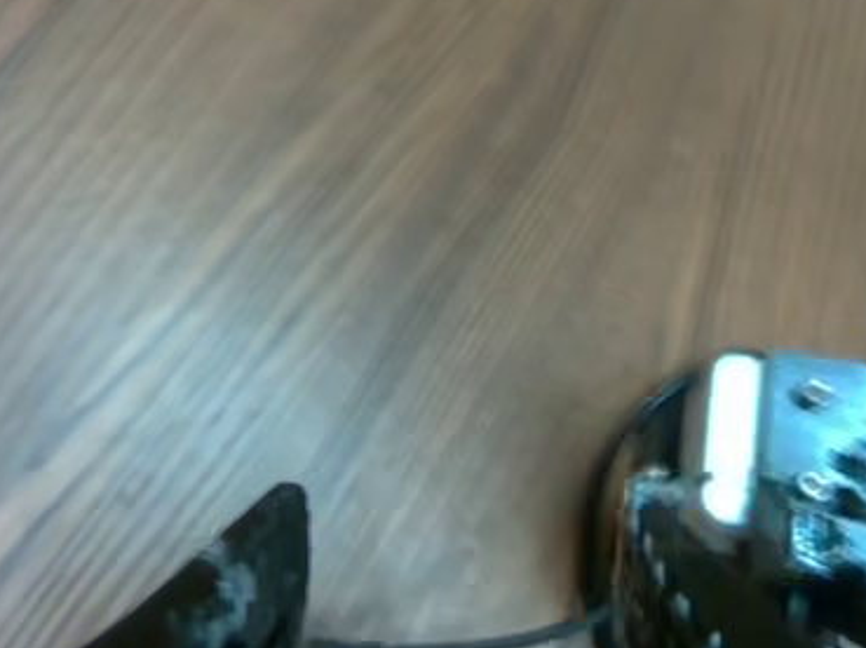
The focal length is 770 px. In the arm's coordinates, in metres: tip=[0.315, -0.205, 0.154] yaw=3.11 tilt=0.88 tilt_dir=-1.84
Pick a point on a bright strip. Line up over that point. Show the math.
Bright strip: at (731, 440)
Spot straight below the gripper: (326, 551)
Offset right in the picture ≈ 0.074 m
Offset up in the picture ≈ 0.022 m
Picture right, in the arm's axes = (cos(yaw), sin(yaw)) = (cos(3.11), sin(3.11)) = (-1.000, 0.032)
Picture up, in the arm's axes = (-sin(yaw), cos(yaw)) = (-0.032, -1.000)
Move = offset right × picture right + offset up × picture up = 0.074 × (-1.000, 0.032) + 0.022 × (-0.032, -1.000) = (-0.075, -0.020) m
Target = tip + move = (0.315, -0.205) + (-0.075, -0.020) = (0.240, -0.225) m
Length of the move = √((-0.075)² + (-0.020)²) = 0.078 m
Lined up to begin with (within 0.02 m)? 0.078 ≥ 0.02, so no
